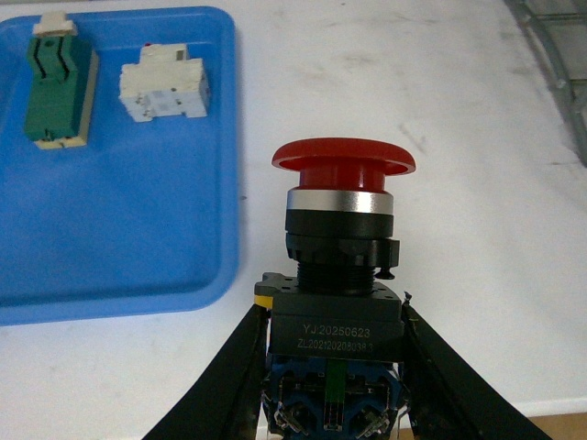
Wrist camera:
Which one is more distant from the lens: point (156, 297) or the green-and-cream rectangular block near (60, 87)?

green-and-cream rectangular block near (60, 87)

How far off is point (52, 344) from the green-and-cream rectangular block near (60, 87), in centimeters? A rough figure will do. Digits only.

23

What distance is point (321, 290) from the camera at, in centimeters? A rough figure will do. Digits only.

9

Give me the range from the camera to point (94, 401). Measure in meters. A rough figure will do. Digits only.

0.26

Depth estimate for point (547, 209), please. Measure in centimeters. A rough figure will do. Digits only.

33

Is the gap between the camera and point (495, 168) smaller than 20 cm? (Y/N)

N.

